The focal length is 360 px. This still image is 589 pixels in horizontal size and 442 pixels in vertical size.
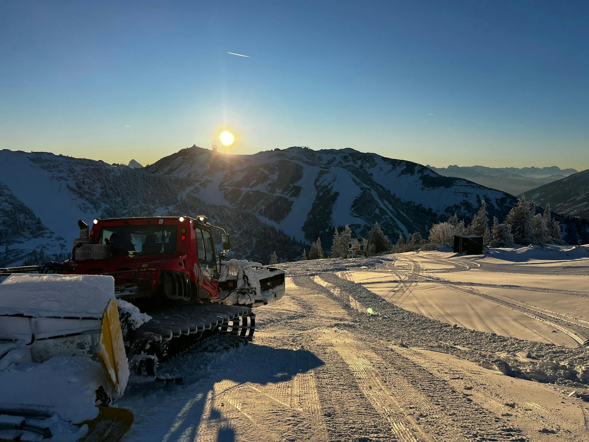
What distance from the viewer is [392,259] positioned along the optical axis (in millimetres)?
26422

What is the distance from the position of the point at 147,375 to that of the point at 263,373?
1642 mm

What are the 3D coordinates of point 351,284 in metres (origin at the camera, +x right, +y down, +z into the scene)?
(2.52, 2.81, 15.88)

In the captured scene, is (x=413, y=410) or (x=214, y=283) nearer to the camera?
(x=413, y=410)

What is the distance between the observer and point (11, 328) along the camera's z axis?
3602 mm

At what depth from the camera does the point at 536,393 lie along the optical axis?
183 inches

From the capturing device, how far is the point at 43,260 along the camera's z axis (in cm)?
7831

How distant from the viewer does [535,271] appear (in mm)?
19516

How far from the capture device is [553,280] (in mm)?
13711

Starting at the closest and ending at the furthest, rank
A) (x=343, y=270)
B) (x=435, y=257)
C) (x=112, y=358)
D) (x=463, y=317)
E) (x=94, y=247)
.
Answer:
(x=112, y=358) → (x=94, y=247) → (x=463, y=317) → (x=343, y=270) → (x=435, y=257)

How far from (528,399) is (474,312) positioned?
19.0 feet

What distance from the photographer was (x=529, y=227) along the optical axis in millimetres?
43469

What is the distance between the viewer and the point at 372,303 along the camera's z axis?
473 inches

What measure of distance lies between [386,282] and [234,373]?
1233cm

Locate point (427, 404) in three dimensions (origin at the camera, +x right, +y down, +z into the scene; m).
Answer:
(1.54, 2.13, 4.18)

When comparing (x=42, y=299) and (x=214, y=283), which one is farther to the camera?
(x=214, y=283)

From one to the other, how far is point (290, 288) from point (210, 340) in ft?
27.8

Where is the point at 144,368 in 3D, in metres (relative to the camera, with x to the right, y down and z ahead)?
(-1.81, 1.78, 4.36)

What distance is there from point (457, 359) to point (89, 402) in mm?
5606

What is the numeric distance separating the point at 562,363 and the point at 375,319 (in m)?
4.64

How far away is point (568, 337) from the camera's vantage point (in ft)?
23.2

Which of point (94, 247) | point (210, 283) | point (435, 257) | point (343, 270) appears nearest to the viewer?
point (94, 247)

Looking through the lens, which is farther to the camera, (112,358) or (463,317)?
(463,317)
